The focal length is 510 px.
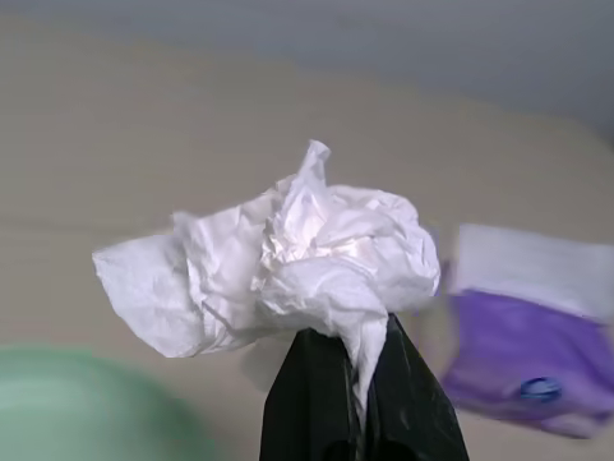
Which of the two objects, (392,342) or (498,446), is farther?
(498,446)

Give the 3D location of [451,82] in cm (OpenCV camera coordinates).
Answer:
(35.6, -36.4, 125.8)

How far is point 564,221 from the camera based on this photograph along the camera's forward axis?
0.64m

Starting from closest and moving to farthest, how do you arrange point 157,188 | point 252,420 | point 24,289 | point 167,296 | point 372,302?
point 372,302
point 167,296
point 252,420
point 24,289
point 157,188

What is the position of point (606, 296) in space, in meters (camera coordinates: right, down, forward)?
(0.201, 0.045, 0.333)

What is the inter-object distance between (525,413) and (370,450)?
0.956 ft

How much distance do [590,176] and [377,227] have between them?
824 millimetres

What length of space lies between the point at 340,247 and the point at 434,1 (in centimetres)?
116.5

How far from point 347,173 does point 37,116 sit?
0.34m

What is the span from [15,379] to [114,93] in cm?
45.8

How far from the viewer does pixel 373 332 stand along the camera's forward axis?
0.10 m

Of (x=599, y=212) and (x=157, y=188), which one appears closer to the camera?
(x=157, y=188)

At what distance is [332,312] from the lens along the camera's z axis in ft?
0.33

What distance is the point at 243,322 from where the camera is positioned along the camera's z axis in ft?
0.39

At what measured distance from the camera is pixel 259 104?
27.98 inches

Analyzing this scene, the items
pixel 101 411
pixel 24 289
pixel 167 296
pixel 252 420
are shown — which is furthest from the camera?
pixel 24 289

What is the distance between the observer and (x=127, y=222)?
16.18 inches

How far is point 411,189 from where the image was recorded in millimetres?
602

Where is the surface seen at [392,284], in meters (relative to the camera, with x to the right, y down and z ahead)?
(0.020, 0.013, 0.117)

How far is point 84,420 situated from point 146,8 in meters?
1.08

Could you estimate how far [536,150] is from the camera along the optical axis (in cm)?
86.3

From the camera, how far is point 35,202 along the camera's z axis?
0.41 m

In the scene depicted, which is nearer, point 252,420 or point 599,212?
point 252,420
